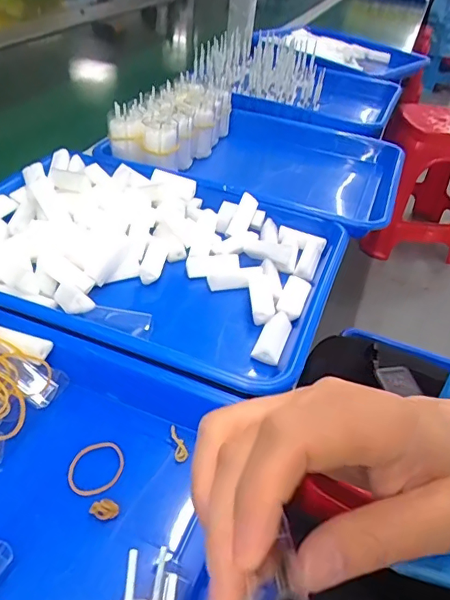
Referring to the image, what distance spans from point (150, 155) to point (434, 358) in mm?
510

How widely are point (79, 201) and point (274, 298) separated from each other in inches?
8.11

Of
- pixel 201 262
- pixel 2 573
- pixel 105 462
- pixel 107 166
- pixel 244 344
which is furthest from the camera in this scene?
pixel 107 166

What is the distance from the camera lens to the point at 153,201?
1.631 ft

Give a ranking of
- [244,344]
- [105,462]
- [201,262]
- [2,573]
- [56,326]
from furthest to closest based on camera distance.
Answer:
[201,262] > [244,344] > [56,326] > [105,462] > [2,573]

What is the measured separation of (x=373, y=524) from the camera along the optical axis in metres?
0.166

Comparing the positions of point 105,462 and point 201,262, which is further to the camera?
point 201,262

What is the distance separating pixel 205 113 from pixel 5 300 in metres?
0.365

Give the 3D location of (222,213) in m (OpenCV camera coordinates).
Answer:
(-0.002, -0.086, 0.499)

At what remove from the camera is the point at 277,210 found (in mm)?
512

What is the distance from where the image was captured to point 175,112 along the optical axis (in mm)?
579

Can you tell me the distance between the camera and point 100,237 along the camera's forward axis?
0.444 m

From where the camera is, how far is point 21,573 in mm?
240

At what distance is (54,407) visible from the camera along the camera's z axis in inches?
12.59

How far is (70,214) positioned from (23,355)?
181mm

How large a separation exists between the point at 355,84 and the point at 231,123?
371 mm

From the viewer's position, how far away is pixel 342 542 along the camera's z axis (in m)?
0.162

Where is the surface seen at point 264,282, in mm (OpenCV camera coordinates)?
(34, -15, 419)

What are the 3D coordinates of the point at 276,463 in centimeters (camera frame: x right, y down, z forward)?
(1.5, 4.9, 14.8)

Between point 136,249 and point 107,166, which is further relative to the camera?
point 107,166

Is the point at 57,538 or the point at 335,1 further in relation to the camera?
the point at 335,1

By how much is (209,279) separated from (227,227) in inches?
3.24

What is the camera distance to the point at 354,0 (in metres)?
2.493
